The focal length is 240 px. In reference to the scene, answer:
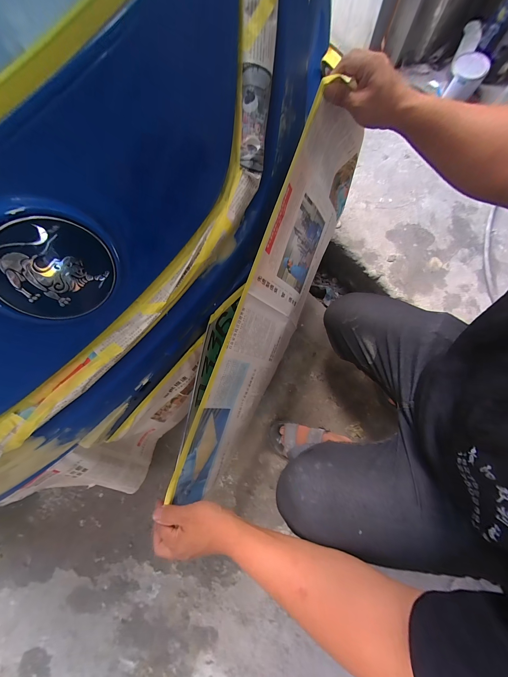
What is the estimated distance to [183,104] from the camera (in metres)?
0.34

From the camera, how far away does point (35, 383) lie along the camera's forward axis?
0.28 m

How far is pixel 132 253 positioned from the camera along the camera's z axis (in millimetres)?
535

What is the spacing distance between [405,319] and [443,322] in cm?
6.2

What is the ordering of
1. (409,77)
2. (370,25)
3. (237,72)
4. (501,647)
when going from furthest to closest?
(370,25) → (409,77) → (237,72) → (501,647)

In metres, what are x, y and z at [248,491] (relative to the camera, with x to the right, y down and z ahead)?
(-0.017, 0.469, 0.732)

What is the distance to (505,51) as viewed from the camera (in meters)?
0.99

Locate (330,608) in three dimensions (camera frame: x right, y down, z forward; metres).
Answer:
(0.081, 0.286, 0.252)

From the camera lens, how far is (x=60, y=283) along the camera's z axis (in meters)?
0.22

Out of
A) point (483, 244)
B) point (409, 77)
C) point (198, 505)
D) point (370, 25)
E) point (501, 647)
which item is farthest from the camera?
point (370, 25)

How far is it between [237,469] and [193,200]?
73.9 centimetres

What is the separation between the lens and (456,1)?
3.356 feet

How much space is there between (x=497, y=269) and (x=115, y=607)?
1672 millimetres

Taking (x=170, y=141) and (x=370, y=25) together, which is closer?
(x=170, y=141)

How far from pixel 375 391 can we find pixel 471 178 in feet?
2.01

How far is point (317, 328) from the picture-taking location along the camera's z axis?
832 mm

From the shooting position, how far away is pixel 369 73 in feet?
1.12

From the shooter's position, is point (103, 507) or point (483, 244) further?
point (483, 244)

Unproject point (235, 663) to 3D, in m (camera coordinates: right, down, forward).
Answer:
(-0.051, 0.883, 0.646)

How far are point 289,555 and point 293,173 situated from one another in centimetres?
54.7

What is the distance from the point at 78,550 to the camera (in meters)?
0.71

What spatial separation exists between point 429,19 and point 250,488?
2056 mm

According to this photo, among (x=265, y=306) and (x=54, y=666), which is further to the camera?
(x=54, y=666)
